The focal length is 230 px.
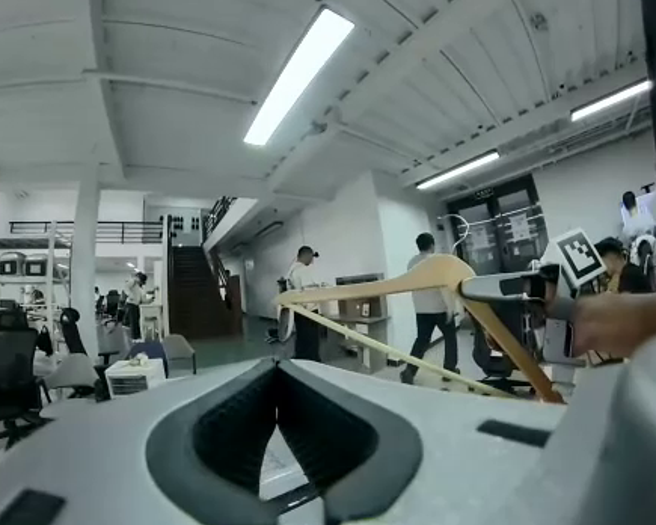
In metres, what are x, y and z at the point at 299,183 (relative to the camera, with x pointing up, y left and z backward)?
(1.265, 0.425, -3.492)

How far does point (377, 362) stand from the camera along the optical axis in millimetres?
3047

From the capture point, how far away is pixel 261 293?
5.779 m

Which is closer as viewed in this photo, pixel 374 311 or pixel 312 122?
pixel 312 122

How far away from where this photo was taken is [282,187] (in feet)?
10.965

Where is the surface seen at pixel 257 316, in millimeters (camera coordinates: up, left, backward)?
(-1465, 1855, -5817)

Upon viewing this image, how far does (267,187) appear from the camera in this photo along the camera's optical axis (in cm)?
320.3

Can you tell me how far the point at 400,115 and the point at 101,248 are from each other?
7.093 m

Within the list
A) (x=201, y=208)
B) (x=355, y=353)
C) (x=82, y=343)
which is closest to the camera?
(x=82, y=343)

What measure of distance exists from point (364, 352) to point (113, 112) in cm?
387.3

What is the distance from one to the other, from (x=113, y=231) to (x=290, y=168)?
5.515 metres

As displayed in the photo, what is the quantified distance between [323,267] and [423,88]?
3069 millimetres

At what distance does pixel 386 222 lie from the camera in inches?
132.15

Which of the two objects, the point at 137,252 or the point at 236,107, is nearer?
the point at 236,107

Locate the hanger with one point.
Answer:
(416, 284)

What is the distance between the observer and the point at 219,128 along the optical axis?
1887 millimetres

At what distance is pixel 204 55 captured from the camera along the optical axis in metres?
1.064

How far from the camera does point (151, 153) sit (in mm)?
1910
